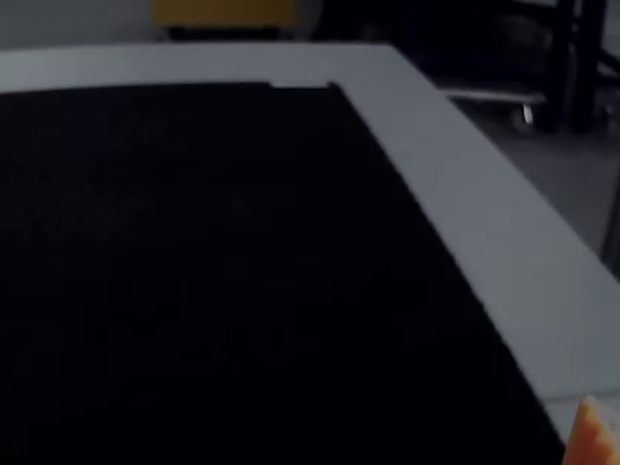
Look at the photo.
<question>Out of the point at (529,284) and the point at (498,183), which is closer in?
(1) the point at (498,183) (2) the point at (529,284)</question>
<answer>(2)</answer>
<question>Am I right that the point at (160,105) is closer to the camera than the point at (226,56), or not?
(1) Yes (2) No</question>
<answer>(1)</answer>
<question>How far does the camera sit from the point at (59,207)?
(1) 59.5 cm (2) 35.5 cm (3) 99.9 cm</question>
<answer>(1)</answer>
